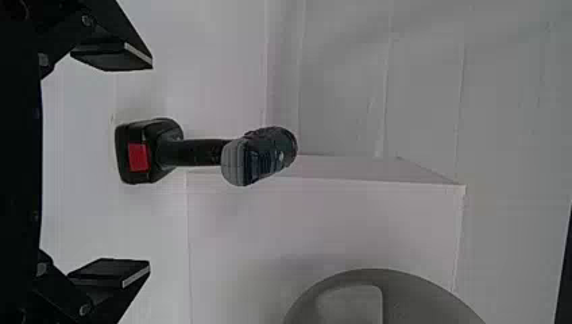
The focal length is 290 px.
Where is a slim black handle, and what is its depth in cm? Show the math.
Location: (192, 153)
Opposite edges: (192, 141), (192, 165)
Apparent size = 165 - 141 = 24 px
True size ≈ 2.5 cm
Distance = focal length * true size / apparent size = 290 * 2.5 / 24 = 30.2 cm
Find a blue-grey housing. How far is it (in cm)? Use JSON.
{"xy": [261, 157], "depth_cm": 26.7}
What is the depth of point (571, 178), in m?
0.909
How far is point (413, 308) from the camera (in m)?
0.332
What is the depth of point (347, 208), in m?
0.424
